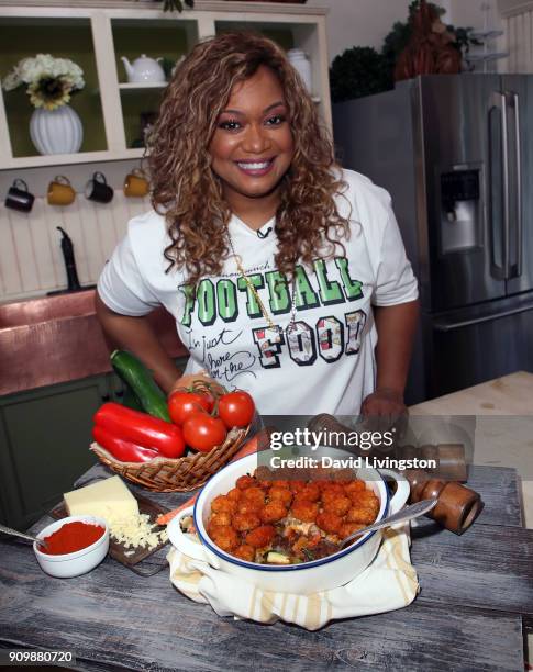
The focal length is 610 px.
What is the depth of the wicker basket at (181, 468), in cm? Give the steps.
Opposite edges: (89, 449), (248, 436)
True size ≈ 25.5 cm
Size in the image = √((248 - 89)² + (449 - 436)²) = 160 px
Distance = focal length · true size / size in the image = 610 · 25.5 / 160 = 97.2 cm
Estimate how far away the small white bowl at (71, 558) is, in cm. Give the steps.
Opposite edges: (32, 547), (109, 547)
True size ≈ 10.1 cm
Size in the image = 109 - 32 = 77 px
Distance = focal length · true size / size in the image = 610 · 10.1 / 77 = 80.0 cm
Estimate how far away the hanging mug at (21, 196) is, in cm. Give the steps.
Opposite edges: (22, 179), (12, 210)
True size ≈ 13.6 cm
Size in the image = √((22 - 12)² + (210 - 179)²) = 33 px
Distance = focal length · true size / size in the image = 610 · 13.6 / 33 = 251.4 cm
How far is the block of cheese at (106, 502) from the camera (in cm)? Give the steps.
Opposite edges: (64, 500), (136, 500)
True size ≈ 11.1 cm
Size in the image = 136 - 64 = 72 px
Distance = focal length · true size / size in the image = 610 · 11.1 / 72 = 94.0 cm
